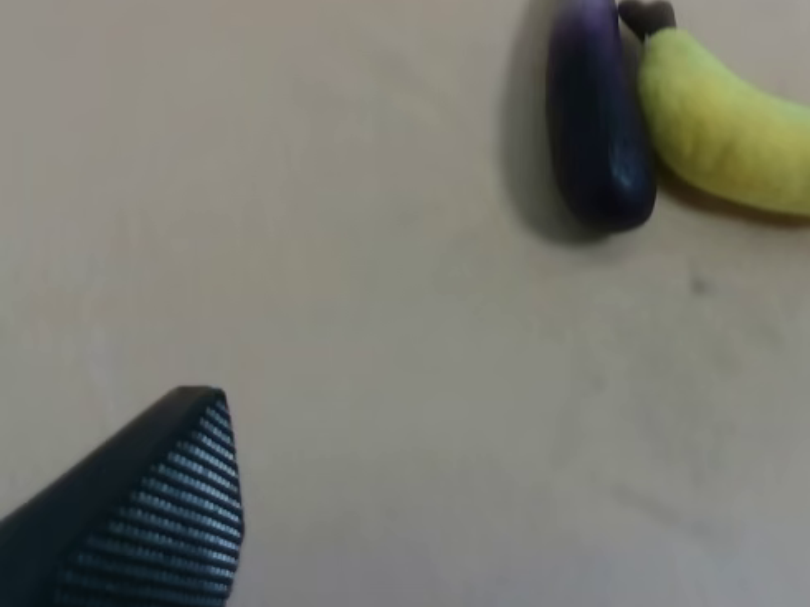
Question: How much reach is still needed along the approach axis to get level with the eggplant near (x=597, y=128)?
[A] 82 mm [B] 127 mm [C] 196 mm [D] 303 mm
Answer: [D]

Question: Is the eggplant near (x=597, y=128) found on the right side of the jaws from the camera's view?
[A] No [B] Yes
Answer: [B]

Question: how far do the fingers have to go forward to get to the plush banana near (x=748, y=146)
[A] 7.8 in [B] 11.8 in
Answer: [B]

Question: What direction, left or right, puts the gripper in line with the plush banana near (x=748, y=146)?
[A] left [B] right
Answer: [B]

